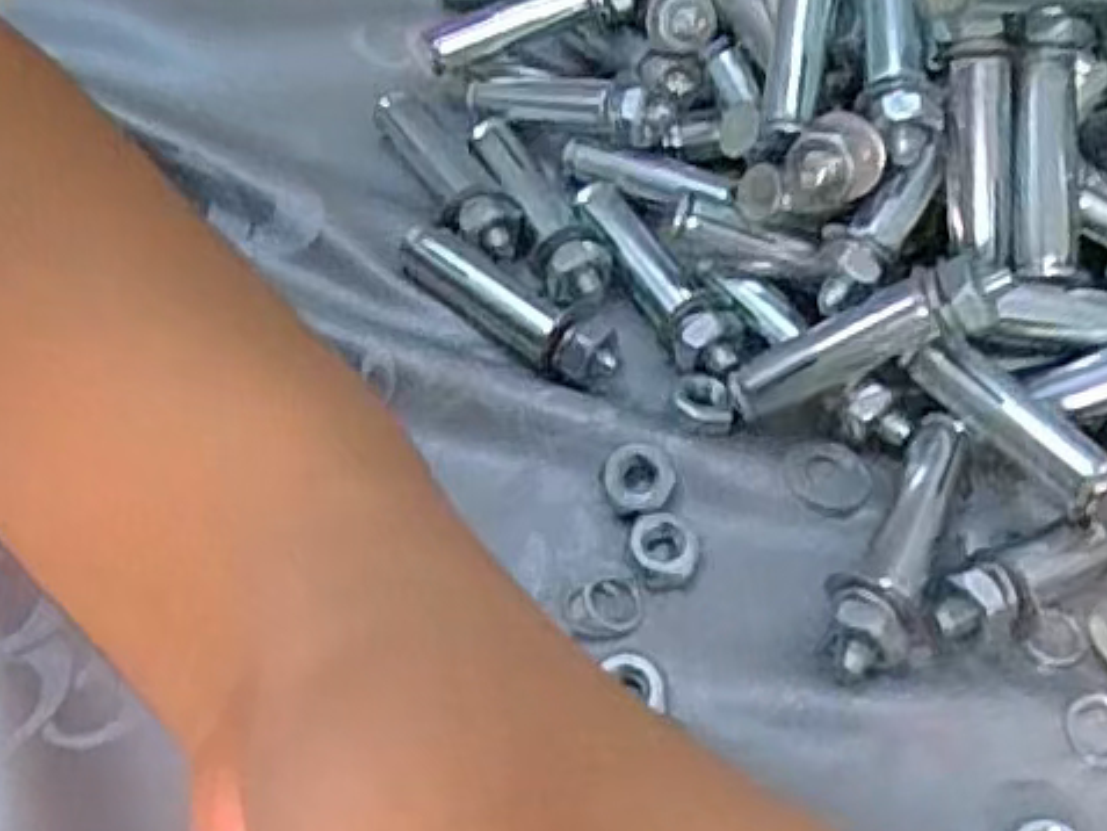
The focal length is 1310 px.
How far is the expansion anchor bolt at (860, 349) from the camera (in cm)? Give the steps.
Edge pixels: (731, 397), (985, 284)
Real size ≈ 5.2 cm
Size in pixels = √((985 − 731)² + (397 − 284)²) = 278 px
Distance = focal length × real size ÷ size in pixels = 1310 × 5.2 ÷ 278 = 24.5 cm
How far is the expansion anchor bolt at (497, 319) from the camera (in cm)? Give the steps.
Edge pixels: (401, 241), (613, 374)
Real size ≈ 5.2 cm
Size in pixels = √((613 − 401)² + (374 − 241)²) = 250 px
Distance = focal length × real size ÷ size in pixels = 1310 × 5.2 ÷ 250 = 27.2 cm
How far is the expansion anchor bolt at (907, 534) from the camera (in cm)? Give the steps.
Edge pixels: (922, 420), (874, 677)
Real size ≈ 4.7 cm
Size in pixels = √((922 − 874)² + (677 − 420)²) = 261 px
Distance = focal length × real size ÷ size in pixels = 1310 × 4.7 ÷ 261 = 23.6 cm
